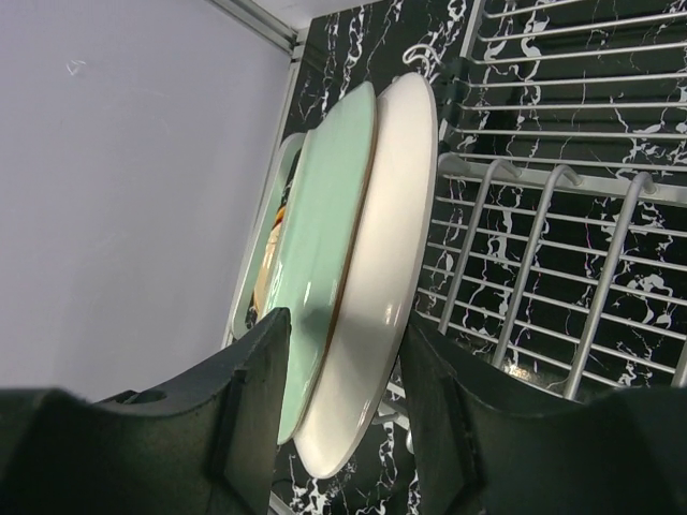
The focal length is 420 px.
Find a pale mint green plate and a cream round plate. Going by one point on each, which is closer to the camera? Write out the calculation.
Pale mint green plate: pixel (320, 238), depth ≈ 15.7 cm
Cream round plate: pixel (397, 208), depth ≈ 13.1 cm
Depths: 13.1 < 15.7
Closer: cream round plate
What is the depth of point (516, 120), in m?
0.430
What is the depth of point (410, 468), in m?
0.451
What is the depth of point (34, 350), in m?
0.569
